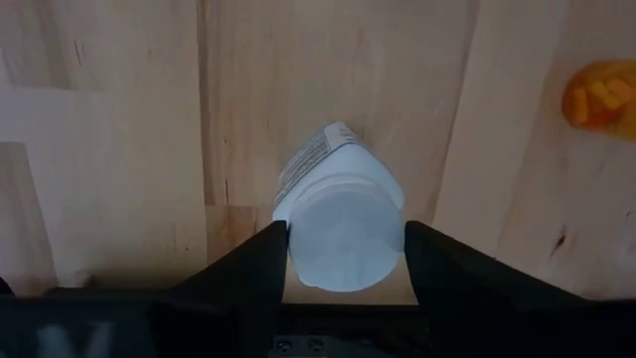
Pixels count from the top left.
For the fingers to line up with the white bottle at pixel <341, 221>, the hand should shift 0.3 centimetres to the left.
